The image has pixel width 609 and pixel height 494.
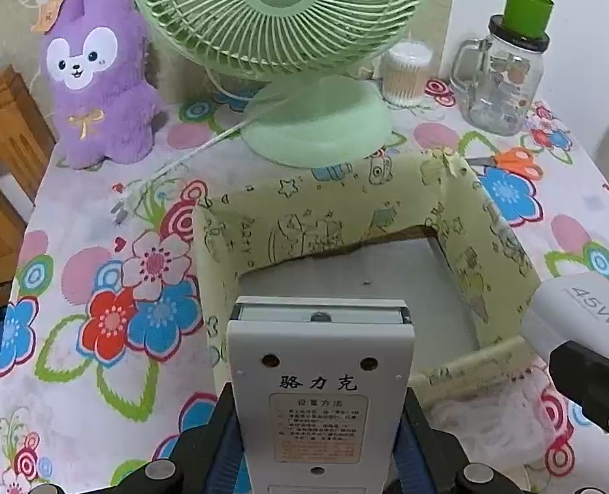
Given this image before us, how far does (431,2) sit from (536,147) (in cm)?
23.0

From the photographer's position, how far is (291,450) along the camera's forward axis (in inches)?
3.96

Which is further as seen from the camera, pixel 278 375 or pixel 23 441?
pixel 23 441

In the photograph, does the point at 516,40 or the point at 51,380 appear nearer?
the point at 51,380

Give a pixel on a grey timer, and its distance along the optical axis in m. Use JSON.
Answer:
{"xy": [317, 410], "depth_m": 0.096}

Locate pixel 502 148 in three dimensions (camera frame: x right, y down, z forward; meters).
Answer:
(0.235, -0.124, 0.432)

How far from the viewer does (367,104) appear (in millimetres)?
446

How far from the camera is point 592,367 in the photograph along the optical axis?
9.4cm

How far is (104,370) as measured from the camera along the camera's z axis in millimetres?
289

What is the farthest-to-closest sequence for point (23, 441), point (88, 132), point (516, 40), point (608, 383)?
point (88, 132), point (516, 40), point (23, 441), point (608, 383)

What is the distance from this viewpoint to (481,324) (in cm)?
26.7

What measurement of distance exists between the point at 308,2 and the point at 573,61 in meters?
0.552

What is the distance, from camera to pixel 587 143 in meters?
0.676

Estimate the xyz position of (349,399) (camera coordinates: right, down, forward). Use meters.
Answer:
(0.011, 0.038, 0.094)

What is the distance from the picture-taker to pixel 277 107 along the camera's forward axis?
0.430m

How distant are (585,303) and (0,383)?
43.2 centimetres

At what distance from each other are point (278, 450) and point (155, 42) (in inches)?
19.00

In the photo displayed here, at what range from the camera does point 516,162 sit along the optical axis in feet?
1.370
